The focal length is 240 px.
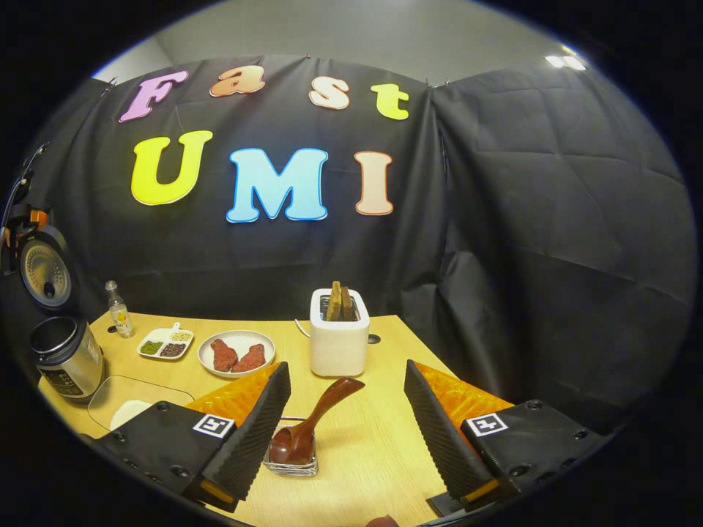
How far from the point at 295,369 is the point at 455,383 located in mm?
482

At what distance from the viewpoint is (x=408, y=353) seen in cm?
57.3

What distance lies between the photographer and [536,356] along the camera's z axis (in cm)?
54.4

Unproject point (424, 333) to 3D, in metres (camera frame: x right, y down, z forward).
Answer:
(0.305, 0.329, 0.912)

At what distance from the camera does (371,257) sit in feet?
3.035

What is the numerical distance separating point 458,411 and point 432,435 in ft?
0.057

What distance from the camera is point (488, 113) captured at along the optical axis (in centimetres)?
66.2

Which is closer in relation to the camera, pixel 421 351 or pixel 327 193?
pixel 421 351

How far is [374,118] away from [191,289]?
3.582 ft

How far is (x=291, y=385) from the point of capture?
43.4cm

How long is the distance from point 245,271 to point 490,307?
924 millimetres

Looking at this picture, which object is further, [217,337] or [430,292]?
[430,292]

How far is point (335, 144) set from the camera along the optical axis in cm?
81.7

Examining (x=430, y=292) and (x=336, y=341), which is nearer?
(x=336, y=341)

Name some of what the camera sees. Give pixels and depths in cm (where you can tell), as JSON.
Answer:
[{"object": "small bottle", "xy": [117, 309]}, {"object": "rice cooker", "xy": [66, 356]}, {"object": "wooden spoon", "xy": [334, 394], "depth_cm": 22.6}, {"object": "small clear glass holder", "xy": [291, 460]}, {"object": "white toaster", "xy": [338, 341], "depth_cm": 44.0}]

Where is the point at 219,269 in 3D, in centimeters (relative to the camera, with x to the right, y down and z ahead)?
(-49.1, 2.4, 78.1)

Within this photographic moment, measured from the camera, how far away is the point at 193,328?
0.604 meters

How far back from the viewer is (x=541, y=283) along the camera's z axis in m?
0.568
